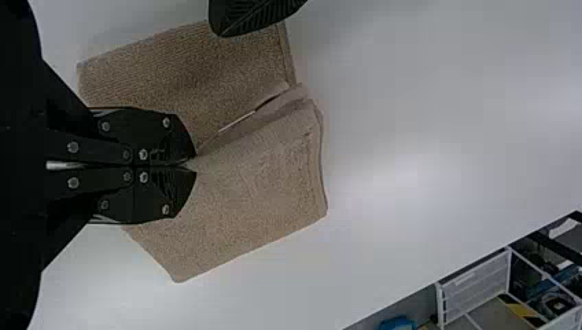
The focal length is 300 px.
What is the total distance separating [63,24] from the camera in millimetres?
228

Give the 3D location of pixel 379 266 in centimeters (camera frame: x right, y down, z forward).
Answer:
(12.4, 15.1, 43.8)

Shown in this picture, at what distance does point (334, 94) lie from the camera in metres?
0.32

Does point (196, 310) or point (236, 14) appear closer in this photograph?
point (236, 14)

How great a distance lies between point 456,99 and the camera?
37.5 cm

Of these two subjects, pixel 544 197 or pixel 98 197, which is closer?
pixel 98 197

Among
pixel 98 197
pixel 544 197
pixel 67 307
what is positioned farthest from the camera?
pixel 544 197

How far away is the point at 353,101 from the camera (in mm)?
330

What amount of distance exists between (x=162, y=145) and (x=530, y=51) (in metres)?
0.46

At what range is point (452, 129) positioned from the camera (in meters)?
0.39

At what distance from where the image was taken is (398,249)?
0.44 m

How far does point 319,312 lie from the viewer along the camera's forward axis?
0.43 metres

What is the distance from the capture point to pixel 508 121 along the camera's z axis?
1.371 ft

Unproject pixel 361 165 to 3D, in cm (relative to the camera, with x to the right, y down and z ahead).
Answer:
(8.1, 0.2, 36.4)

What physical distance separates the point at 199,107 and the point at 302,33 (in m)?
0.12

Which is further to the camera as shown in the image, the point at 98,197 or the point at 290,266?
the point at 290,266

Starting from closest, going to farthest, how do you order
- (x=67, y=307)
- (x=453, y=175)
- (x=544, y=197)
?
(x=67, y=307) < (x=453, y=175) < (x=544, y=197)

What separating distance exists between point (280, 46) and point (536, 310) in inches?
99.23

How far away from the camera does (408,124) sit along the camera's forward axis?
0.36 m

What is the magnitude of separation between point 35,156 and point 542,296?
2721 mm

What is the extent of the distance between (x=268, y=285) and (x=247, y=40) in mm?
293

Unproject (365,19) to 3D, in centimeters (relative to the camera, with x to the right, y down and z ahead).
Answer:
(7.2, -14.6, 30.2)

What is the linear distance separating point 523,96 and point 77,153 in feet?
1.66
